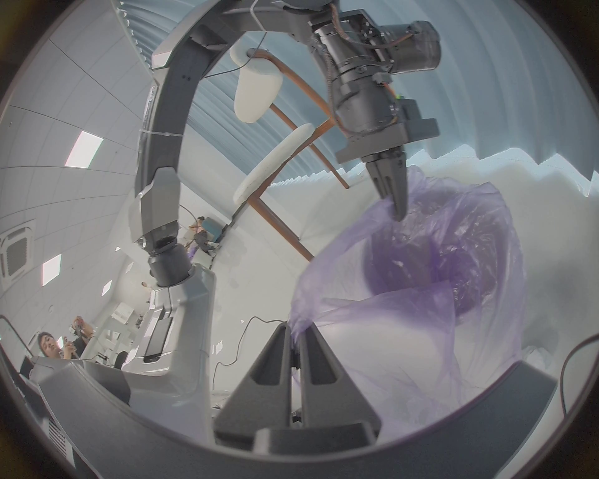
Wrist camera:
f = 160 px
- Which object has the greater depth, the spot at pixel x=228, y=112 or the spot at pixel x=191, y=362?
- The spot at pixel x=228, y=112
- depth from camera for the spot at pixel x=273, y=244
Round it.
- 124 centimeters
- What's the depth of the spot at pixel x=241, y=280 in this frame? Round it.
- 128 centimeters
